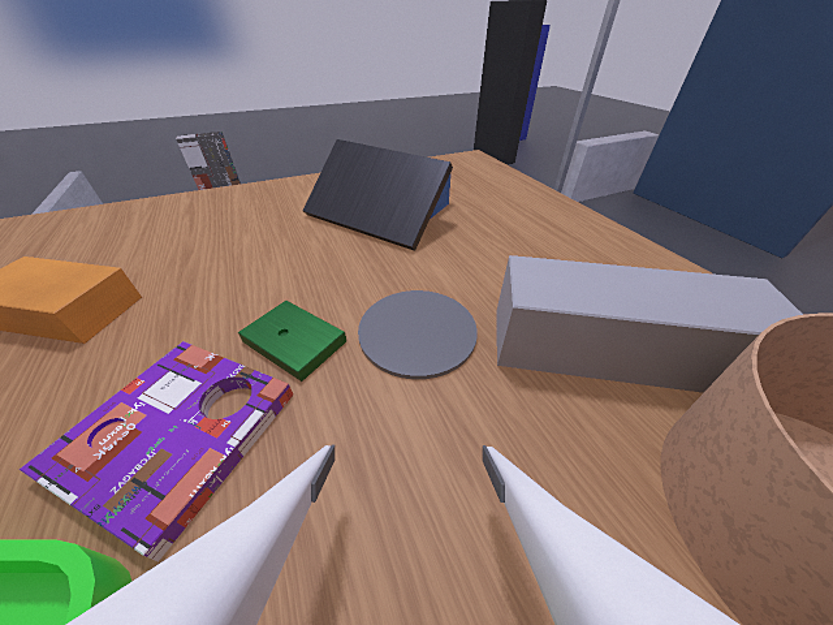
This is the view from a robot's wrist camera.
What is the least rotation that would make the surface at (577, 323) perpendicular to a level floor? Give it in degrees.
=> 0°
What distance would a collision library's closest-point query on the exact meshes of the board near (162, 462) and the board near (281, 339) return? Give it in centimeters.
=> 1.0 cm
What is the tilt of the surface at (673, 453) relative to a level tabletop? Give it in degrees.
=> 88°
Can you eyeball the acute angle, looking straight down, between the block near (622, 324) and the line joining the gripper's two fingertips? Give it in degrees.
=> 10°
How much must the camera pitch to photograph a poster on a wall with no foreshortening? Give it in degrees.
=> 42°
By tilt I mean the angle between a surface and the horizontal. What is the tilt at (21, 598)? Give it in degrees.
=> 0°
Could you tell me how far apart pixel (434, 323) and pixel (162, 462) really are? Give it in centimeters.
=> 17.0 cm
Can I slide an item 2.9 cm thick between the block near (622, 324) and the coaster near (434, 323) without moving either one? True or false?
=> False
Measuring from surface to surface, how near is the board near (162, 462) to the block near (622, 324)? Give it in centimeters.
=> 12.9 cm
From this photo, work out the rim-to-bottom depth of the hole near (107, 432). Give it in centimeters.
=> 0.3 cm
